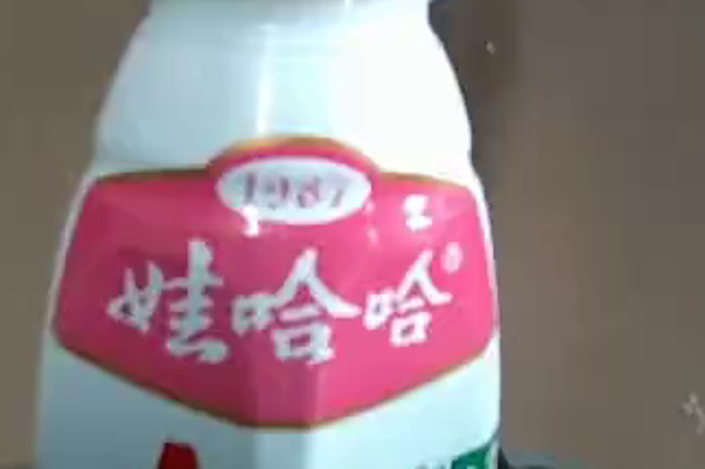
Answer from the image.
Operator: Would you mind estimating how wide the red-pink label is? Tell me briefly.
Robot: Close to 28mm.
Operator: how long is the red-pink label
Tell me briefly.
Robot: It comes to about 49mm.
